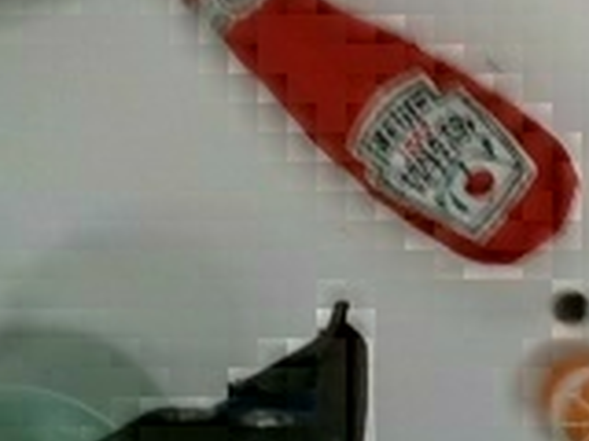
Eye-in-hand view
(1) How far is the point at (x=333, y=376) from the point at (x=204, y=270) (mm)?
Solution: Around 395 mm.
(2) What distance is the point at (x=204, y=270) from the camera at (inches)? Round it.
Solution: Around 21 in.
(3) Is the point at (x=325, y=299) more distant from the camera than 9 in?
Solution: Yep.
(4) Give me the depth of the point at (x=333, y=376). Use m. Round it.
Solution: Around 0.14 m.
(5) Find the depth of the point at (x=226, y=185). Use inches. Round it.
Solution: Around 21 in.
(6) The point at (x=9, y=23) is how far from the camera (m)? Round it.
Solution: Around 0.54 m.
